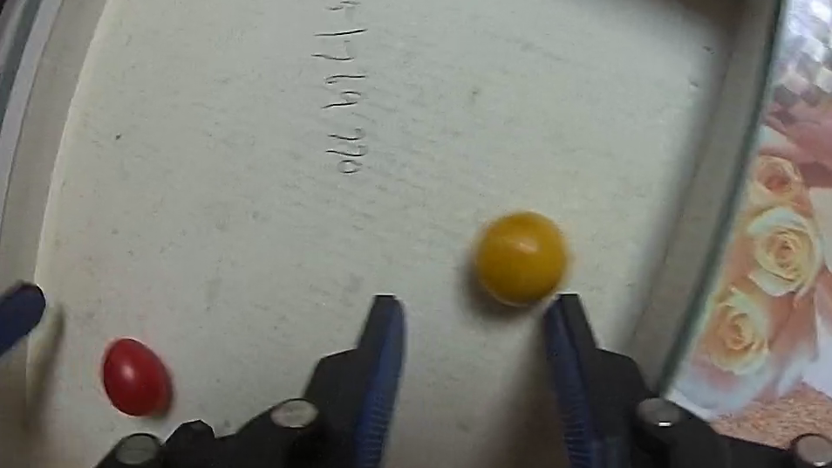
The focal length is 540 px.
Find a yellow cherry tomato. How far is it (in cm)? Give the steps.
Position in the image: (522, 257)
Opposite edges: (476, 273), (564, 244)
Size in the image = √((564 − 476)² + (273 − 244)²) = 93 px
Actual size ≈ 2.1 cm
Distance from the camera = focal length × actual size ÷ size in the image = 540 × 2.1 ÷ 93 = 12.2 cm
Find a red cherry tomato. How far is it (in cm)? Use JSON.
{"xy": [135, 375], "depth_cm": 12.5}
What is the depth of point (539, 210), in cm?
12.9
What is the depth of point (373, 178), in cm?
13.5
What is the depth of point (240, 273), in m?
0.140
